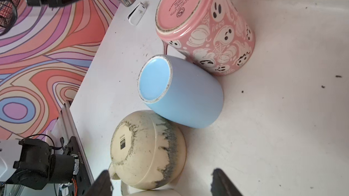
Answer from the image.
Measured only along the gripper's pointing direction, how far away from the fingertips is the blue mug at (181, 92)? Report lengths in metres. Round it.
0.12 m.
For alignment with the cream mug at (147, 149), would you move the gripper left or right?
Left.
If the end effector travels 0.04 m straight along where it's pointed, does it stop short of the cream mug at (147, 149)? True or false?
True.
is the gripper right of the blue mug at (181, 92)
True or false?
False.
